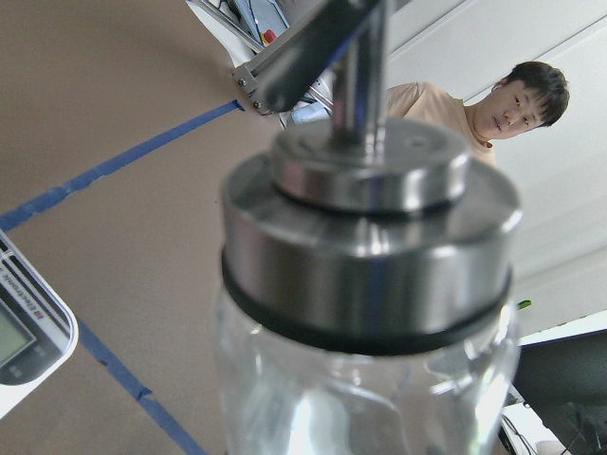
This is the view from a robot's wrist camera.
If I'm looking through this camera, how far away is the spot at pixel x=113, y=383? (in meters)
Somewhere near 0.258 m.
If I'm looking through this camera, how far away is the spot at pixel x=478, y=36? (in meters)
Somewhere near 2.102 m.
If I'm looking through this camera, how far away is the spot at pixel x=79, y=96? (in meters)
Somewhere near 0.340 m.
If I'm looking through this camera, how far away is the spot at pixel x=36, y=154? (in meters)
Somewhere near 0.288 m.
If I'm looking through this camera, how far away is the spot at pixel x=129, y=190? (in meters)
Somewhere near 0.338 m.
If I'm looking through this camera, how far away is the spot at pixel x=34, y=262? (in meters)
Somewhere near 0.254 m.
